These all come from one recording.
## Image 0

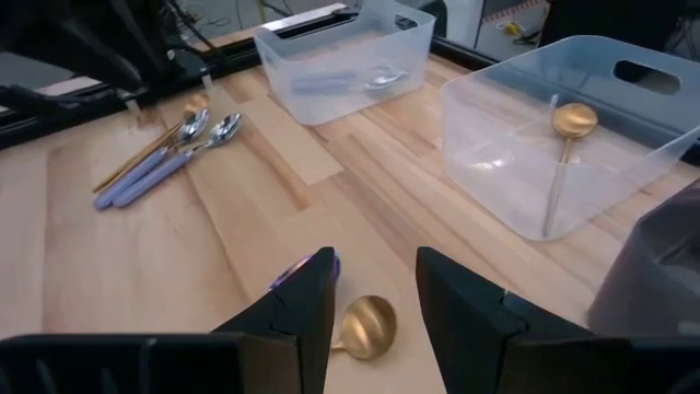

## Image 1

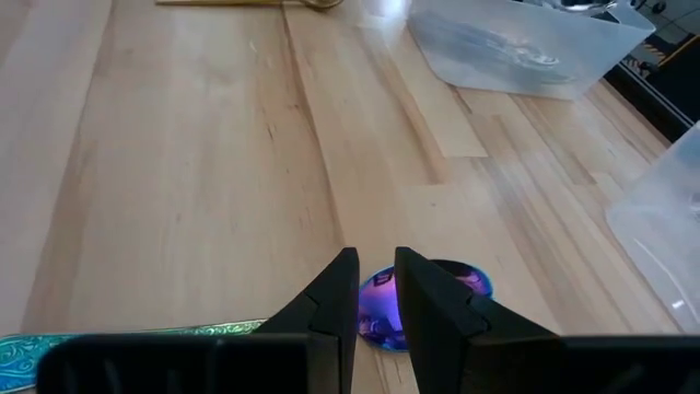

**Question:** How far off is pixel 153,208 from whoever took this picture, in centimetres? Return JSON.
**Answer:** {"answer_cm": 17.9}

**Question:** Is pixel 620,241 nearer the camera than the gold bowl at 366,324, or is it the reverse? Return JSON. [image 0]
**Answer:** {"answer": "gold bowl at 366,324"}

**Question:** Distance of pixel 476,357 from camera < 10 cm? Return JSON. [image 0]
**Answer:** {"answer": true}

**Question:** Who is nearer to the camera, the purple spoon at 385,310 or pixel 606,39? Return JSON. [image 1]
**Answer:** {"answer": "purple spoon at 385,310"}

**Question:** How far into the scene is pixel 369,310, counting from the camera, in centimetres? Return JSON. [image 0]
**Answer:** {"answer_cm": 22.4}

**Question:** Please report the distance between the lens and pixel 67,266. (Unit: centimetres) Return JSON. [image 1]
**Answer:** {"answer_cm": 15.2}

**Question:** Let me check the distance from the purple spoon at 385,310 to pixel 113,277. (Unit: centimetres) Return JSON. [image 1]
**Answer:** {"answer_cm": 12.1}

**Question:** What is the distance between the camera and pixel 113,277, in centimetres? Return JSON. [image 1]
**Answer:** {"answer_cm": 15.4}

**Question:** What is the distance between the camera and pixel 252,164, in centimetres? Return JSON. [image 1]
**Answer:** {"answer_cm": 21.2}

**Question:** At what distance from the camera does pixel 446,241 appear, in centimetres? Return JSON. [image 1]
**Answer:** {"answer_cm": 21.4}

